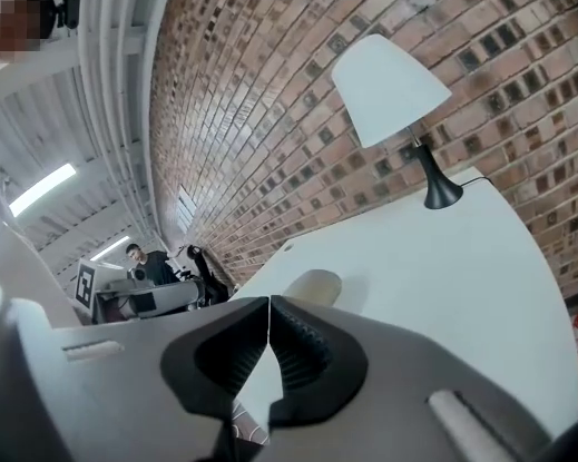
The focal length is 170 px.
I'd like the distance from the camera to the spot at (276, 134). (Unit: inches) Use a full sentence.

Seen from the camera, the spot at (276, 134) lies at a depth of 22.5 in.

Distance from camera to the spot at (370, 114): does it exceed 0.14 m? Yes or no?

yes

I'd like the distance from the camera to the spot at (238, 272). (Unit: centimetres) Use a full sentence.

The spot at (238, 272) lies at roughly 171.9 cm from the camera.

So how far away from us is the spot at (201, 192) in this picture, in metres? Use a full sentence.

Relative to the camera, the spot at (201, 192) sits at a depth of 1.205 m.

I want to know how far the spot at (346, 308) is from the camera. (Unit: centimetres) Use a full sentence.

From where the picture was taken, the spot at (346, 308) is about 27.9 cm away.

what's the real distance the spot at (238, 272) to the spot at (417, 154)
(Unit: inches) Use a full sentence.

A string stretched from the spot at (238, 272) to the spot at (417, 154) would measure 68.4 in.

